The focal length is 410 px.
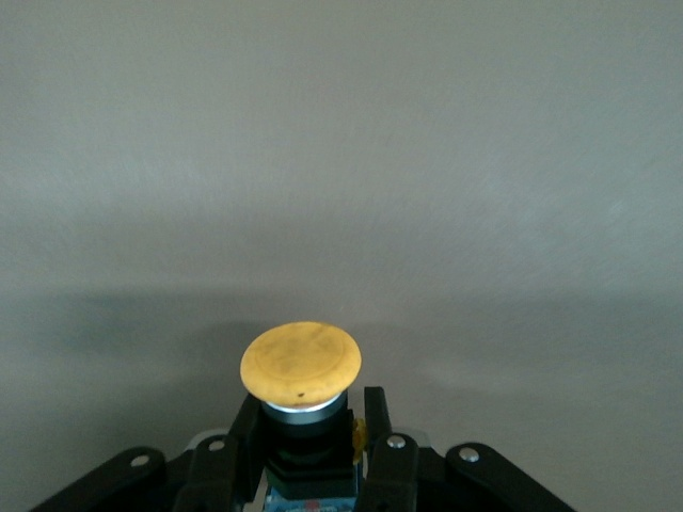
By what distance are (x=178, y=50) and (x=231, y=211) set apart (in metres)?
0.09

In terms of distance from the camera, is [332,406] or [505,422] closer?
[332,406]

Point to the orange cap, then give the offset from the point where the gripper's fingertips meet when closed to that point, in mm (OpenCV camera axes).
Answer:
(301, 363), offset (-3, -26, -34)

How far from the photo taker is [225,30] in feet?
0.67

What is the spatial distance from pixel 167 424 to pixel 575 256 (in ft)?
0.72

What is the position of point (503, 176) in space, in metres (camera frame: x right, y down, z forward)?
(0.078, -0.040, 0.201)

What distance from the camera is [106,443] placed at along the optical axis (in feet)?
0.68

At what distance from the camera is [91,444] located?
0.683ft

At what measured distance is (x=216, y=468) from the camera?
10.5 cm

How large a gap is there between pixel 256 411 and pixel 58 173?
0.16m

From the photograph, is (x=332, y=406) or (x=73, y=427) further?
(x=73, y=427)

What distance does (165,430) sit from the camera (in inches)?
8.12

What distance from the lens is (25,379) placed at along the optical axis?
0.21 m

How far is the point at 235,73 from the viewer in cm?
20.5

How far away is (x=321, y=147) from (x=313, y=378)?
0.393 ft

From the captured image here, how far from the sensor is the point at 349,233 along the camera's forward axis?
0.665 ft

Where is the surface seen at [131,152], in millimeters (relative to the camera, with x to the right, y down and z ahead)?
(-107, -53, 207)
